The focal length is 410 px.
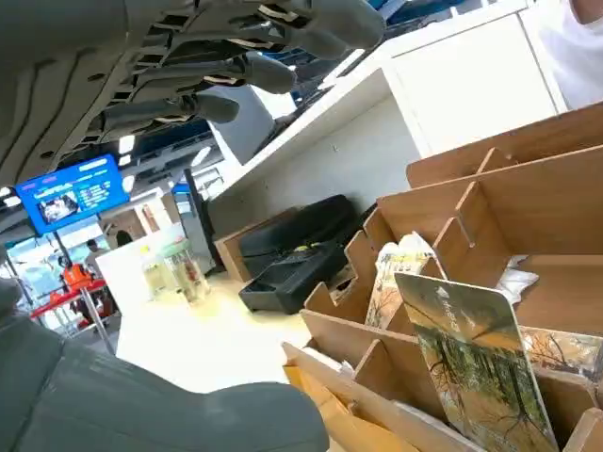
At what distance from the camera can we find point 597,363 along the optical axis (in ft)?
0.48

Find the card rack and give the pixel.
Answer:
(544, 244)

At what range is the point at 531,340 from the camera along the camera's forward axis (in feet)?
0.57

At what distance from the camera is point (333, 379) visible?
0.21 metres

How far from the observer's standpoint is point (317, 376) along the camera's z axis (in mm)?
236

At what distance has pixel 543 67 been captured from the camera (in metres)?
0.44
